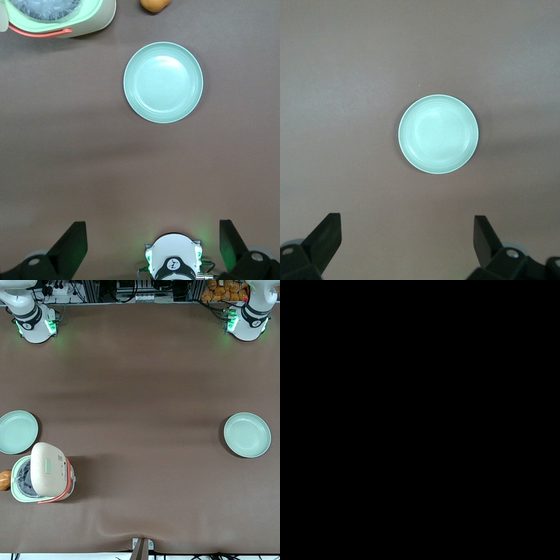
> is the rice cooker at column 50, row 17 more right than the gripper fingers
No.
> Suppose you drive the end effector forward by 20 in. Would you still come up short of the rice cooker at column 50, row 17?
No.
